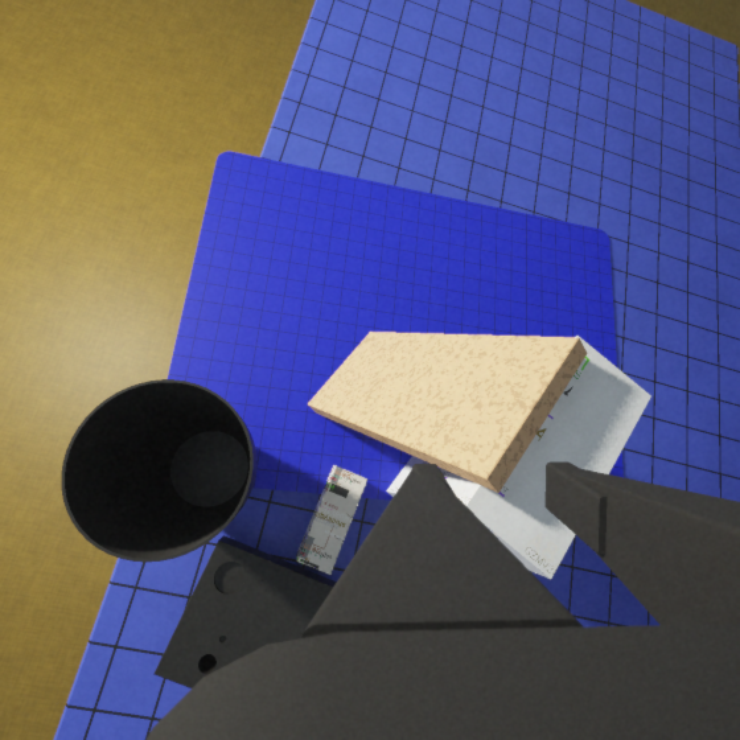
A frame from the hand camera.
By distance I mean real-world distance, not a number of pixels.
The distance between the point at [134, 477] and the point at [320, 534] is 13.5 centimetres.
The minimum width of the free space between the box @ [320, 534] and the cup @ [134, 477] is 5.5 centimetres.
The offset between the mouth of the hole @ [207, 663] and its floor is 2.1 centimetres.
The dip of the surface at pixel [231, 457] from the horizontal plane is 0 deg.
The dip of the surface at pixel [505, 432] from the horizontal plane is 61 deg.
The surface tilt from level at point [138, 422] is 86 deg.
